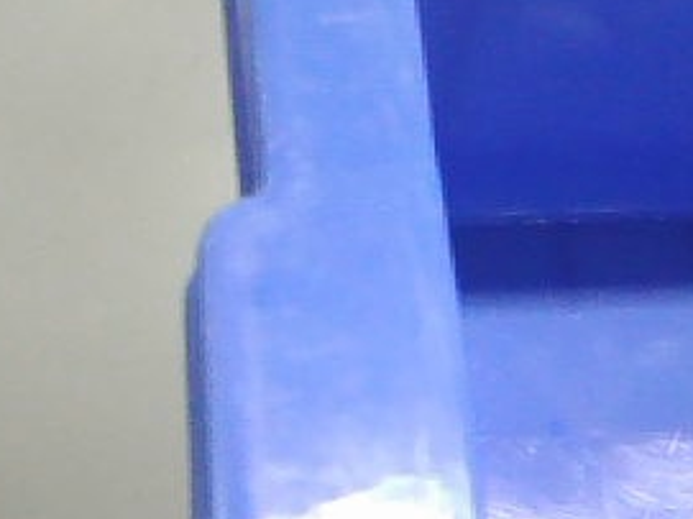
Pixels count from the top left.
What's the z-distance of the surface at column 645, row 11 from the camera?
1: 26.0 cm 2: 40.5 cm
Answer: 1
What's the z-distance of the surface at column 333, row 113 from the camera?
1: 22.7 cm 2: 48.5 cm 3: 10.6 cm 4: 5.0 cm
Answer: 3
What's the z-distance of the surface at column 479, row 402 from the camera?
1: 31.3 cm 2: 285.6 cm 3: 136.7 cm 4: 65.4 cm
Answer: 1
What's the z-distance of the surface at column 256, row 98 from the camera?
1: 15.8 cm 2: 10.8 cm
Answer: 2
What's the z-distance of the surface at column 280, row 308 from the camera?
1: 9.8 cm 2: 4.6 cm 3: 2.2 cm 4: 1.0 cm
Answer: 1
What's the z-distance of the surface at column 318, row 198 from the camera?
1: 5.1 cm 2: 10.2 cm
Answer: 2
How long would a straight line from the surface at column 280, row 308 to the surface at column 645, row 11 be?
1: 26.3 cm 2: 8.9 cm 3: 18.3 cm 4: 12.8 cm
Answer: 3
